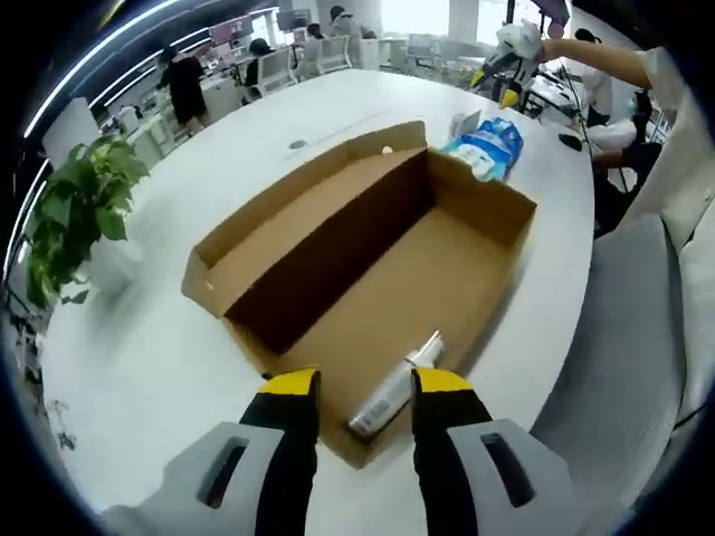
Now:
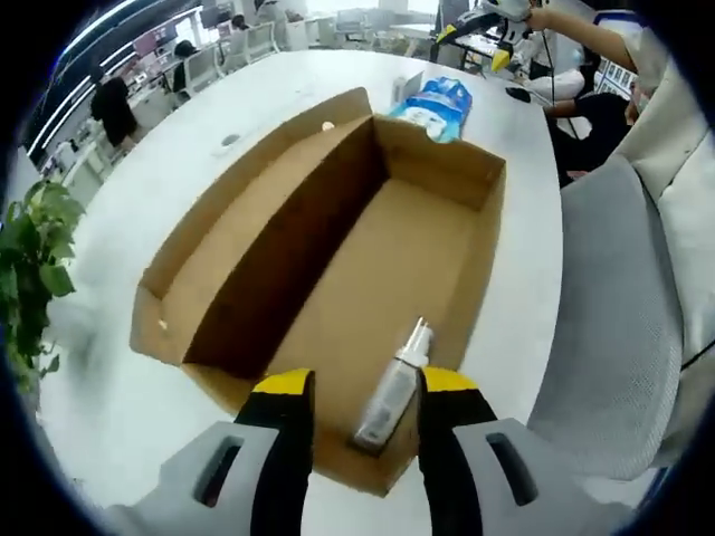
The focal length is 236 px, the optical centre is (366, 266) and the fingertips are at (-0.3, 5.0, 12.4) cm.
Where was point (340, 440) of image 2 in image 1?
[337, 421]
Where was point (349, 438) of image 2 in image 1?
[345, 422]
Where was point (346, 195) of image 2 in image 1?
[393, 216]
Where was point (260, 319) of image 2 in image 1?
[296, 304]
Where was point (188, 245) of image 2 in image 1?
[242, 230]
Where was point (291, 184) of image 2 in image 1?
[345, 197]
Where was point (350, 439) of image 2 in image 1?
[346, 423]
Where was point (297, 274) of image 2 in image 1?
[336, 274]
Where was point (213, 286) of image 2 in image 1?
[258, 270]
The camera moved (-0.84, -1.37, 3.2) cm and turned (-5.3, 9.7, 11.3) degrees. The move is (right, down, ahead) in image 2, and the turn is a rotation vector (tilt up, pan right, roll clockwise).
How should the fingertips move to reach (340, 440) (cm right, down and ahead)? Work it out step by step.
Same point in image 1: (337, 421)
Lens distortion: too large to triangulate
Depth ~ 15.3 cm
Right of the camera ~ -2.1 cm
Down from the camera ~ 14.2 cm
Offset = (right, down, depth) - fingertips = (-2.1, 14.2, 15.3) - (-0.3, 5.0, 12.4) = (-1.8, 9.2, 2.9) cm
Between the fingers? no
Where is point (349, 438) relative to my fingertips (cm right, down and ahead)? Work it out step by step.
Same point in image 1: (345, 422)
Lens distortion: too large to triangulate
Depth ~ 16.0 cm
Right of the camera ~ -1.4 cm
Down from the camera ~ 14.5 cm
Offset = (right, down, depth) - fingertips = (-1.4, 14.5, 16.0) - (-0.3, 5.0, 12.4) = (-1.1, 9.5, 3.6) cm
Between the fingers? no
